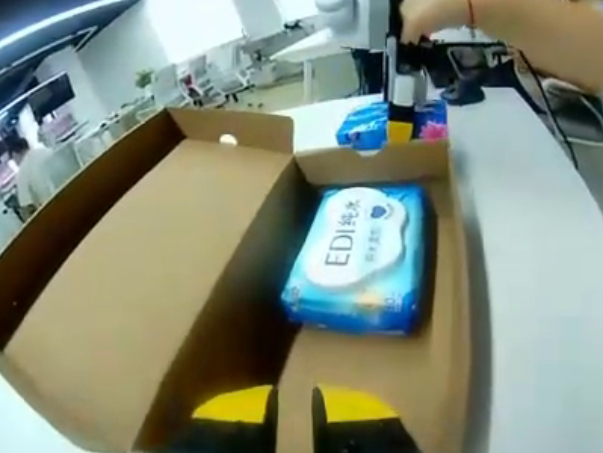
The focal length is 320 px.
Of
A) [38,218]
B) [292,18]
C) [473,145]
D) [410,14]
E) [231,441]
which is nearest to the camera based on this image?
[231,441]

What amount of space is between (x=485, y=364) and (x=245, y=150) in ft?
0.971

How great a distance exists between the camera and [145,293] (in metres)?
0.192

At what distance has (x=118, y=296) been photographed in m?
0.188

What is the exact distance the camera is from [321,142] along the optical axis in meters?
0.544

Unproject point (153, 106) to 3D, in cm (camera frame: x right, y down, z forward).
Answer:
(-154.0, -129.7, 292.9)

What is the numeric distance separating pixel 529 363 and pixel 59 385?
32.0 cm

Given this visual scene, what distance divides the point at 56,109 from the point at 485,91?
3.710 metres

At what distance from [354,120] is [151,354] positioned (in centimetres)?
34.5

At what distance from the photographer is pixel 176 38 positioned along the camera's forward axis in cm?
409.8

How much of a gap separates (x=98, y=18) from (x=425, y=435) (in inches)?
245.10

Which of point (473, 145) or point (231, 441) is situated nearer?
point (231, 441)

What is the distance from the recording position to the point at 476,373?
18.2cm

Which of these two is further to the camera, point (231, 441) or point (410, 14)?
point (410, 14)

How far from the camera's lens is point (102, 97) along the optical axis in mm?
4892

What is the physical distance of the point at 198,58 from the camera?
3694mm

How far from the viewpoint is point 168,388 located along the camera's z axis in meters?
0.152

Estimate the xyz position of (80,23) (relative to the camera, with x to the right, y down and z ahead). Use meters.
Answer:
(-3.524, -3.445, 3.448)

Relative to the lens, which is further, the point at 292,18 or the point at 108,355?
the point at 292,18

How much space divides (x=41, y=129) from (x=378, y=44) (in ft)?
11.986

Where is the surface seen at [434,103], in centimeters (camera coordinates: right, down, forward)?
(16.3, -15.3, 34.6)

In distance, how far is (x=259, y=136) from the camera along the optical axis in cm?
31.9

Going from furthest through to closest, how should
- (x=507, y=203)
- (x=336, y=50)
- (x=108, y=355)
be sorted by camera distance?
(x=336, y=50) → (x=507, y=203) → (x=108, y=355)
